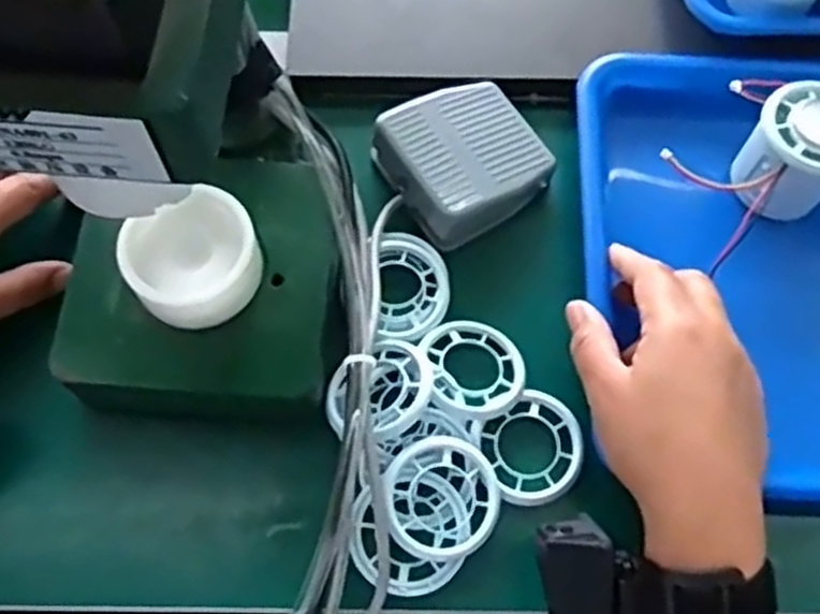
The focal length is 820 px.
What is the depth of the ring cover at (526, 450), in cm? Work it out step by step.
Edges: (518, 396), (564, 493)
Physical size ≈ 5.2 cm
Size in the image = √((564 - 518)² + (493 - 396)²) = 107 px
Depth = focal length × physical size / size in the image = 820 × 5.2 / 107 = 39.9 cm
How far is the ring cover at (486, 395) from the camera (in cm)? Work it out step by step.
Edges: (431, 367), (525, 367)
Physical size ≈ 4.7 cm
Size in the image = 525 - 431 = 94 px
Depth = focal length × physical size / size in the image = 820 × 4.7 / 94 = 41.0 cm
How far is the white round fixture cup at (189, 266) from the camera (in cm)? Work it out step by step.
Edges: (130, 288), (253, 225)
Physical size ≈ 6.4 cm
Size in the image = √((253 - 130)² + (288 - 225)²) = 138 px
Depth = focal length × physical size / size in the image = 820 × 6.4 / 138 = 38.0 cm
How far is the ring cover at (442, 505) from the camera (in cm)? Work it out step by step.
Edges: (441, 435), (441, 561)
Physical size ≈ 5.9 cm
Size in the image = 561 - 435 = 126 px
Depth = focal length × physical size / size in the image = 820 × 5.9 / 126 = 38.4 cm
